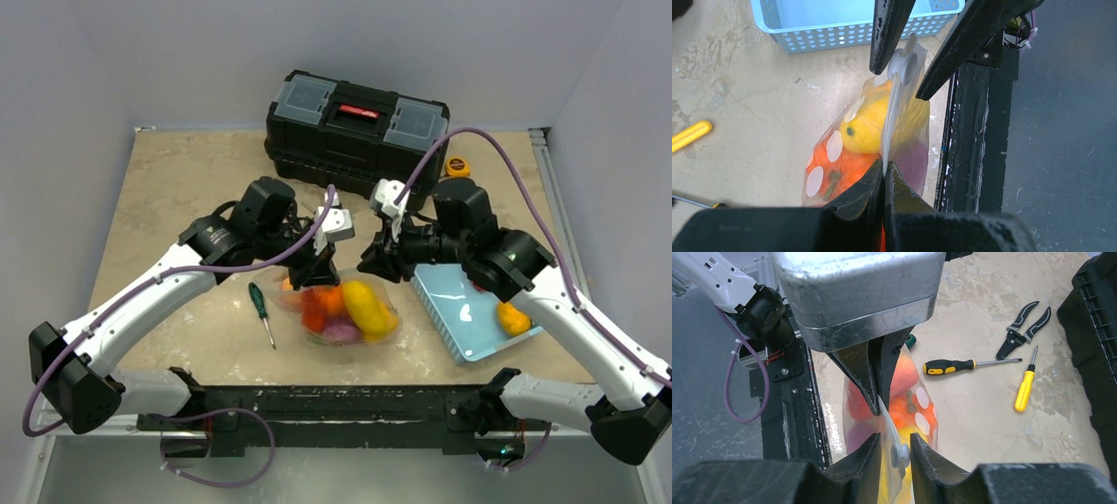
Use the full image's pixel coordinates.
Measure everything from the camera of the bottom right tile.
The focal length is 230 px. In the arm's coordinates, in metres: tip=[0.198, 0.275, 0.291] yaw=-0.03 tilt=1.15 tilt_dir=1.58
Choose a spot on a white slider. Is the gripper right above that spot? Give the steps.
White slider: at (899, 454)
Where the gripper would land: (897, 441)
Offset right in the picture ≈ 0.002 m
Offset up in the picture ≈ -0.009 m
Picture right, in the arm's axes = (cos(yaw), sin(yaw)) = (cos(-0.03), sin(-0.03)) = (1.000, -0.030)
Picture up, in the arm's axes = (-sin(yaw), cos(yaw)) = (0.030, 1.000)
Move = offset right · picture right + offset up · picture up = 0.002 · (1.000, -0.030) + (-0.009) · (0.030, 1.000) = (0.002, -0.009) m
Target = tip + move = (0.198, 0.275) + (0.002, -0.009) = (0.200, 0.266) m
Length of the move = √(0.002² + (-0.009)²) = 0.009 m
Lined up (within 0.02 m)? 0.009 < 0.02, so yes
